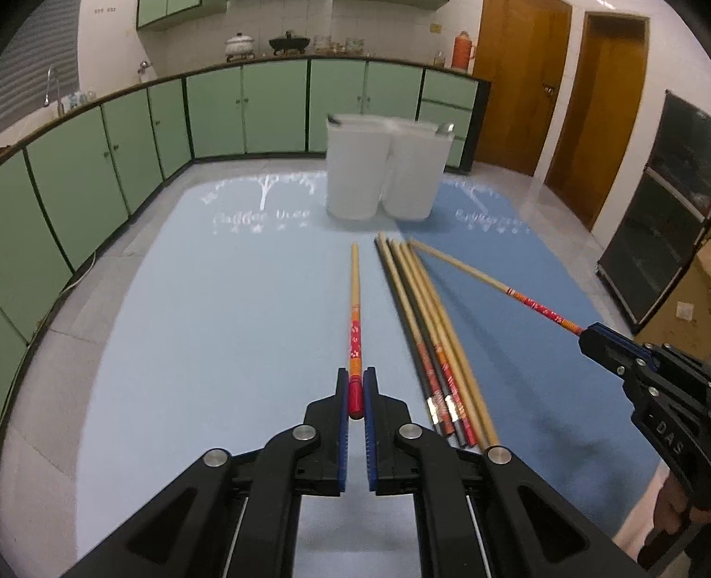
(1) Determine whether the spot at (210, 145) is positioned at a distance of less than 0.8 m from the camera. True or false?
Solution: False
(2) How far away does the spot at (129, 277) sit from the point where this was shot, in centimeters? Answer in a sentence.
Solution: From where the picture was taken, the spot at (129, 277) is about 96.7 cm away.
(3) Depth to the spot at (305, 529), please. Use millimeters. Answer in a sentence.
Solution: The distance between the lens and the spot at (305, 529) is 125 mm.
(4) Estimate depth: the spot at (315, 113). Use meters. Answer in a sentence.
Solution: The range from the camera to the spot at (315, 113) is 1.675 m.
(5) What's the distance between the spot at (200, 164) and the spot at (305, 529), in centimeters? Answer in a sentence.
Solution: The distance of the spot at (200, 164) from the spot at (305, 529) is about 240.8 cm.
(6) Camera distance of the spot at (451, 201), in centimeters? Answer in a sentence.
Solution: The spot at (451, 201) lies at roughly 43.4 cm from the camera.
